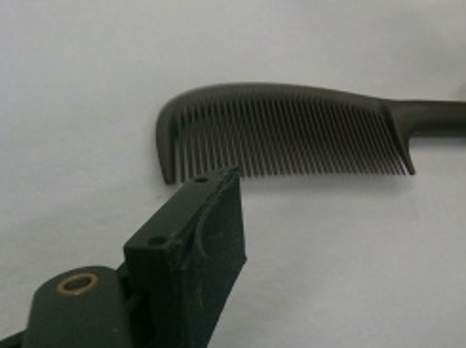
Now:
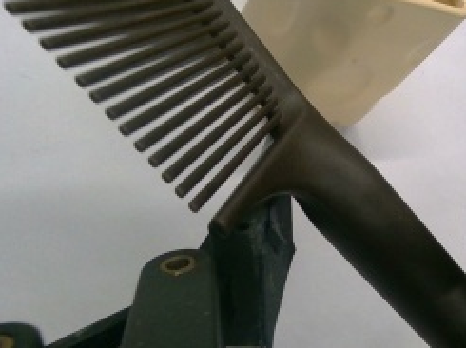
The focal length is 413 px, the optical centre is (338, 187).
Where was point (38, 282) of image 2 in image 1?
[129, 24]
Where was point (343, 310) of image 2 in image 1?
[382, 47]
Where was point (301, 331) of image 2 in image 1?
[352, 59]
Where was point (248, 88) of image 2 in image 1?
moved
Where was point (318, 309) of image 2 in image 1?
[361, 45]
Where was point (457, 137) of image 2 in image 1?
out of view
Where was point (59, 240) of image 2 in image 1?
out of view
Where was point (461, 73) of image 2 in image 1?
out of view
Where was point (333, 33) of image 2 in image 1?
out of view
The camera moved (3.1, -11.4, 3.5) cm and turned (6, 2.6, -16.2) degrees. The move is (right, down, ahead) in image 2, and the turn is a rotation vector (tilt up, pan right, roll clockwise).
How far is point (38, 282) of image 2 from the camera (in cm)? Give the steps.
Match in image 1: (129, 24)
Lens distortion: small
With the camera's turn undone = (129, 24) rotated by (-6, -2.6, 16.2) degrees = (162, 16)
Shift in y = 16 − 282 = -266 px
Pixels from centre = 16 − 187 = -171 px
Depth = (focal length × move down − pixels from centre × move ahead) ÷ shift = (413 × (-11.4) − (-171) × 3.5) ÷ (-266) = (-4708.2 − (-598.5)) ÷ (-266) = -4109.7 ÷ (-266) = 15.4 cm
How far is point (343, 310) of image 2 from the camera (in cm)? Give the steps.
Match in image 1: (382, 47)
Lens distortion: small
With the camera's turn undone = (382, 47) rotated by (-6, -2.6, 16.2) degrees = (392, 108)
Shift in y = 108 − 310 = -202 px
Pixels from centre = 108 − 187 = -79 px
Depth = (focal length × move down − pixels from centre × move ahead) ÷ shift = (413 × (-11.4) − (-79) × 3.5) ÷ (-202) = (-4708.2 − (-276.5)) ÷ (-202) = -4431.7 ÷ (-202) = 21.9 cm
